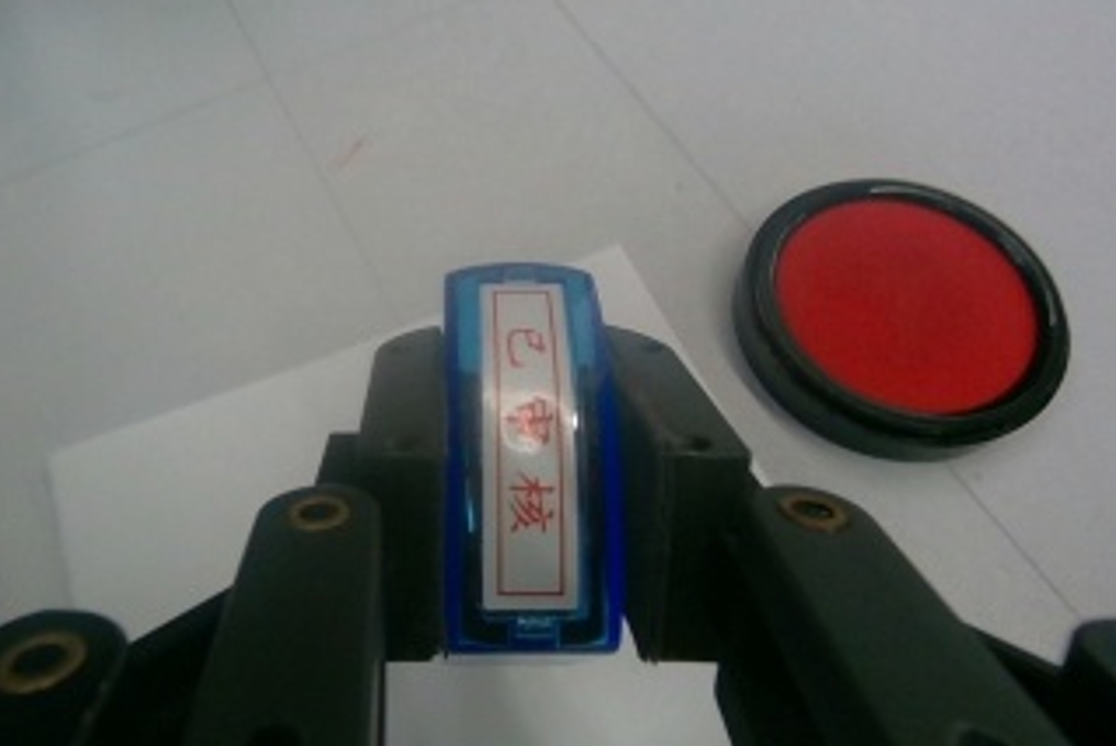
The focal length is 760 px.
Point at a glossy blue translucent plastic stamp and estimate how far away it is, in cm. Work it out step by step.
Pixel: (530, 404)
Endpoints: (531, 267), (535, 649)
Apparent size = √((535 − 531)² + (649 − 267)²) = 382 px
True size ≈ 4.5 cm
Distance = focal length × true size / apparent size = 760 × 4.5 / 382 = 9.0 cm
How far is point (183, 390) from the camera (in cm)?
18.6
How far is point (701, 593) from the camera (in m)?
0.076
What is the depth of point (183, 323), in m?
0.194
